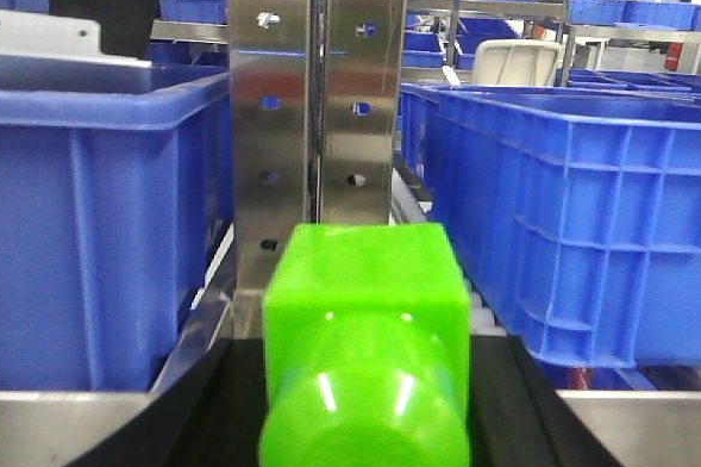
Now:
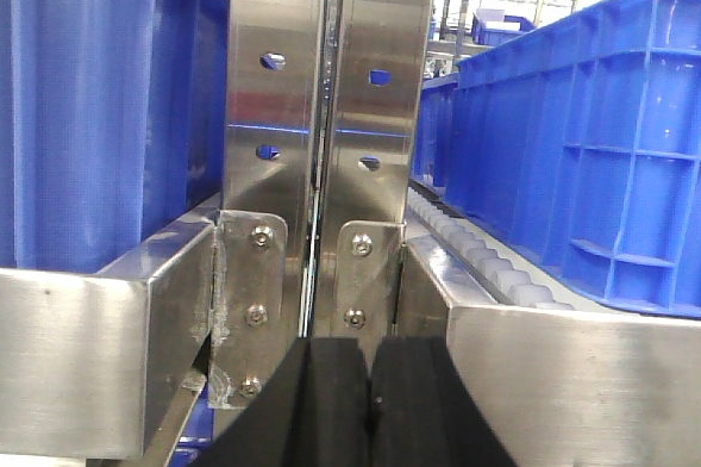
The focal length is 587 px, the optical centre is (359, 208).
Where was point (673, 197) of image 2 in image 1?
[591, 273]
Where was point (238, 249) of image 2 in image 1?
[250, 317]
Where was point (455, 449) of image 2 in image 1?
on the gripper
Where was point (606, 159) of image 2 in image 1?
[541, 239]
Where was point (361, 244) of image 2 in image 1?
hidden
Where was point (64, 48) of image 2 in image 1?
[114, 225]
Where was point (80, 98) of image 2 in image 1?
[128, 257]
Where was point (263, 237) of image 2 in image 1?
hidden
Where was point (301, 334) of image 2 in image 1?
hidden
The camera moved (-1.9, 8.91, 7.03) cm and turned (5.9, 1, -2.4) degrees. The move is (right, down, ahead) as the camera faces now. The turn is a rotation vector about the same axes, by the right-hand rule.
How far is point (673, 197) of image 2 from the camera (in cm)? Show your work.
Same point in image 1: (591, 273)
Lens distortion: small
Corrected for the turn = (591, 273) rotated by (-5.9, -1, 2.4) degrees = (579, 344)
Parallax in y = 344 - 197 = 147 px
Pixels from centre = 344 - 208 = 136 px
Depth = (focal length × move down - pixels from centre × move ahead) / parallax = (587 × 8.91 - 136 × 7.03) / 147 = (5230.17 - 956.08) / 147 = 4274.09 / 147 = 29.1 cm
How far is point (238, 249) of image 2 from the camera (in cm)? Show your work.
Same point in image 1: (250, 317)
Lens distortion: small
Corrected for the turn = (250, 317) rotated by (-5.9, -1, 2.4) degrees = (231, 376)
Parallax in y = 376 - 249 = 127 px
Pixels from centre = 376 - 208 = 168 px
Depth = (focal length × move down - pixels from centre × move ahead) / parallax = (587 × 8.91 - 168 × 7.03) / 127 = (5230.17 - 1181.04) / 127 = 4049.13 / 127 = 31.9 cm
